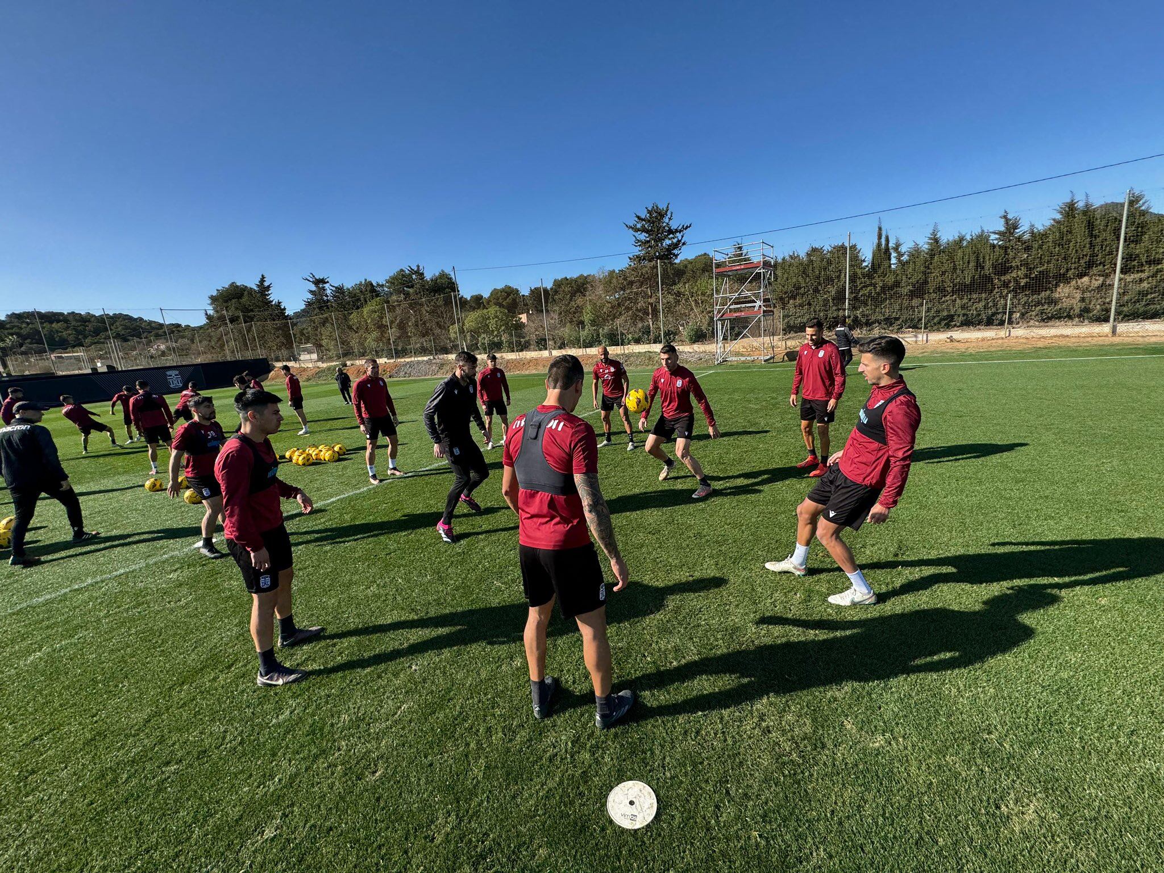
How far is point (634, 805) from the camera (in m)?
2.623
